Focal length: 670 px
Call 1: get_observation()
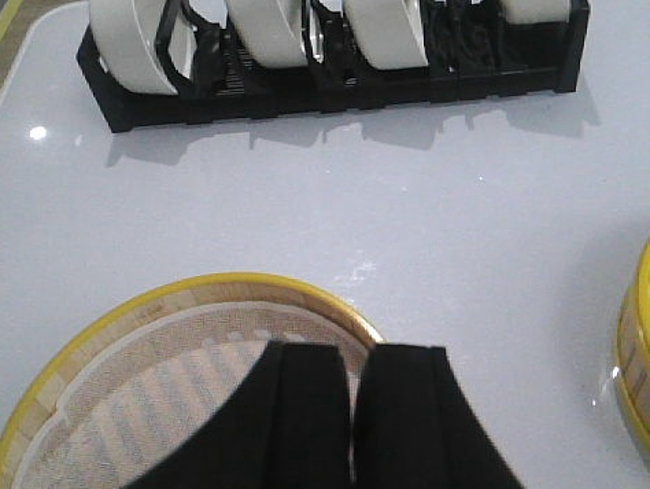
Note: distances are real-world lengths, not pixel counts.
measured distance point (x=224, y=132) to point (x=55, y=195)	14.5 centimetres.
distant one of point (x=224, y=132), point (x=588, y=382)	Point (x=224, y=132).
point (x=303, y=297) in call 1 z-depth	39.3 centimetres.
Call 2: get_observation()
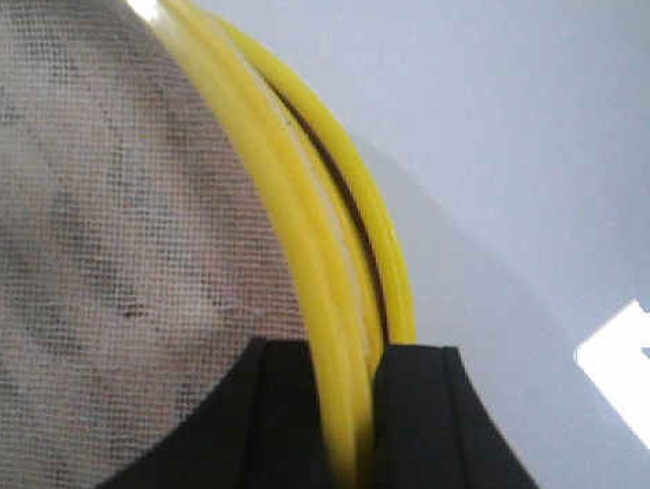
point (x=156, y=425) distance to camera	14.9 centimetres.
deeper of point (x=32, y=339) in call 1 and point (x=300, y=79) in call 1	Point (x=300, y=79) in call 1.
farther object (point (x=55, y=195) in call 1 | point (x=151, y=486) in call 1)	Point (x=55, y=195) in call 1.
